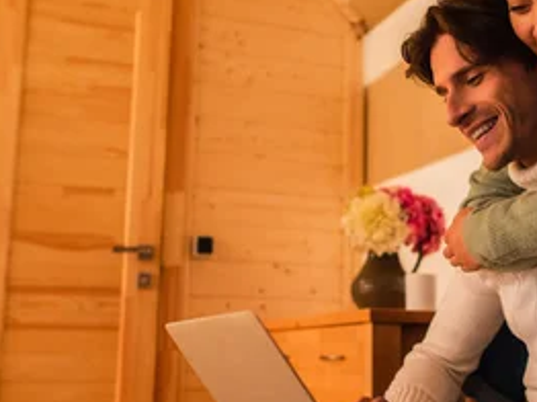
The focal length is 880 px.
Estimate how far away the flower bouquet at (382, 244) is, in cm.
235.4
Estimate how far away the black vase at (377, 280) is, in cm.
235.5
